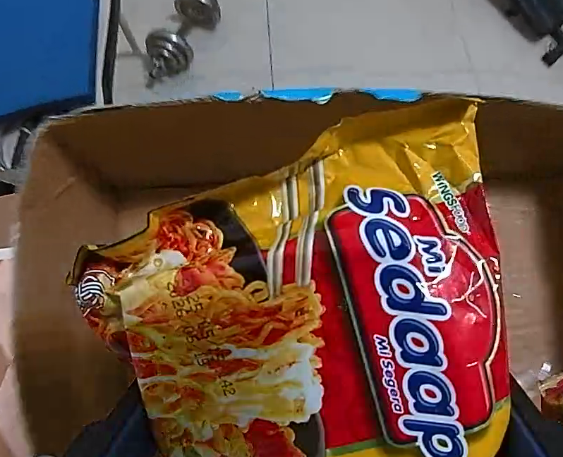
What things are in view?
Noodle packet, cardboard box, dumbbell, tiled floor
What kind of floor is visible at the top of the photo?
It is a pale tiled floor.
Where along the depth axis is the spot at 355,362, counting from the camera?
The spot at 355,362 sits about 8.2cm away.
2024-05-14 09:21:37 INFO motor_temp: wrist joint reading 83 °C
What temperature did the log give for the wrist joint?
The log gave 83 °C for the wrist joint.
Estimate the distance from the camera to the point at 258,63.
Looks like 113.7cm.
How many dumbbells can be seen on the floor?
One dumbbell
